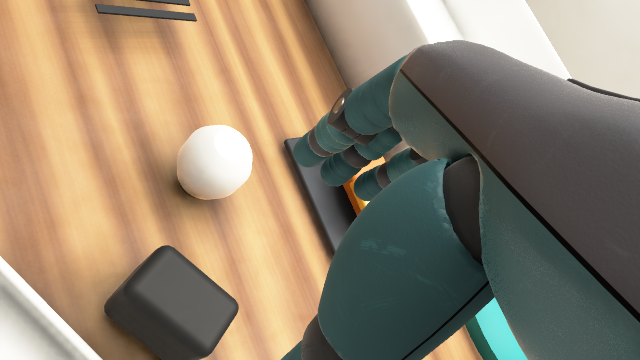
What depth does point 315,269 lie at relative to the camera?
1.443 ft

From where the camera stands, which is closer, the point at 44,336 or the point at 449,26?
the point at 44,336

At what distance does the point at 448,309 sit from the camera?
84mm

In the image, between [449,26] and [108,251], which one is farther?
[449,26]

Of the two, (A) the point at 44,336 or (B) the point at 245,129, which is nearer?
(A) the point at 44,336

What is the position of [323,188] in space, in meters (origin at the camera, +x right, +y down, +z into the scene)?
(0.004, 0.009, 0.475)

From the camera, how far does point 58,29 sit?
38.8cm

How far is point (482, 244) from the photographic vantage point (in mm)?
75

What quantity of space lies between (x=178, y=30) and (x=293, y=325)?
0.309 meters

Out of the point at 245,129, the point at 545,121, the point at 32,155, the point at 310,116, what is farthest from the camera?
the point at 310,116

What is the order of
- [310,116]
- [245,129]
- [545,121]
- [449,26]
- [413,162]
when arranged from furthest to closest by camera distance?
[449,26]
[310,116]
[245,129]
[413,162]
[545,121]

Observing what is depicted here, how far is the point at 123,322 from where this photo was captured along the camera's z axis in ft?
0.999

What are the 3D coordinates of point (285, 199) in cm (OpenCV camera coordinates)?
(-3.4, 1.9, 45.5)

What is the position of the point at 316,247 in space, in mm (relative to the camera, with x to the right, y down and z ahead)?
(-3, 66, 452)

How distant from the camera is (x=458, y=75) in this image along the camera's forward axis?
9.9 centimetres

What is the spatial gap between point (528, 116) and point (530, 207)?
18 mm

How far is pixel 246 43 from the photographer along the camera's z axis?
51.8 centimetres

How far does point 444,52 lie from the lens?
0.365 feet

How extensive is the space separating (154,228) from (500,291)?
33.2 cm

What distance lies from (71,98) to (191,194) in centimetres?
12.1

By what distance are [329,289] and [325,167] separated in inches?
4.50

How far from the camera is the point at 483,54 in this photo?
10.6 cm
